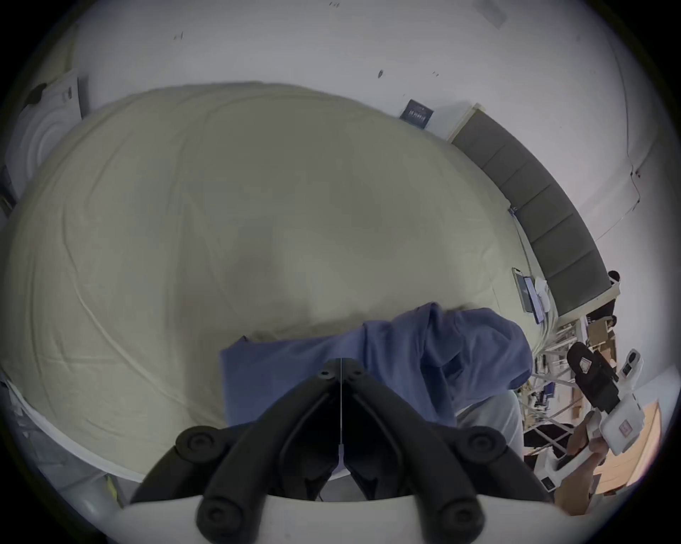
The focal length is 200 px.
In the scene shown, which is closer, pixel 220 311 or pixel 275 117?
pixel 220 311

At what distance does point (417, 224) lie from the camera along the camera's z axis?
1.155 ft

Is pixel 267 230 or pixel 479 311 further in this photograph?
pixel 479 311

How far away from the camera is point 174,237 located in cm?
18.1

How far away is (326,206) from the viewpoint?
0.940 feet

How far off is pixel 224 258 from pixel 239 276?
2.8cm

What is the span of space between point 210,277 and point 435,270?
0.322 meters

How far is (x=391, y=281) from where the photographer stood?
0.882 feet

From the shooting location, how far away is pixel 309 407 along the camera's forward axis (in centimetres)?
6.2

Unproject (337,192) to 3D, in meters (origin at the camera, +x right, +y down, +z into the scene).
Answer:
(-0.006, -0.130, 0.310)

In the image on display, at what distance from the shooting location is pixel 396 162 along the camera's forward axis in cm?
45.1

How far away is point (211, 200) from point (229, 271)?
11.1 cm

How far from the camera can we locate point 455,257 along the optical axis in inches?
14.08

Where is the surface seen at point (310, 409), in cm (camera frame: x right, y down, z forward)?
(-1.1, 4.9, 6.2)

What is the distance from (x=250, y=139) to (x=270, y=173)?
0.119m

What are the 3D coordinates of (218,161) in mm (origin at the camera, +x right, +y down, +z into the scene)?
(-197, -179, 253)

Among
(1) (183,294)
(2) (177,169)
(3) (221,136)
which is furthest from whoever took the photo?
(3) (221,136)

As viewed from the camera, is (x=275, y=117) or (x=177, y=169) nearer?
(x=177, y=169)

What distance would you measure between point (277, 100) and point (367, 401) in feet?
2.351

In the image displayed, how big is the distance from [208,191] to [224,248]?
0.102 metres

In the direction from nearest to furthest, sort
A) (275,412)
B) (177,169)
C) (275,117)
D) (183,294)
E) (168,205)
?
(275,412)
(183,294)
(168,205)
(177,169)
(275,117)

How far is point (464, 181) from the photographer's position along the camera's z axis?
0.602 meters

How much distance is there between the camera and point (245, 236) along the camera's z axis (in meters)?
0.218
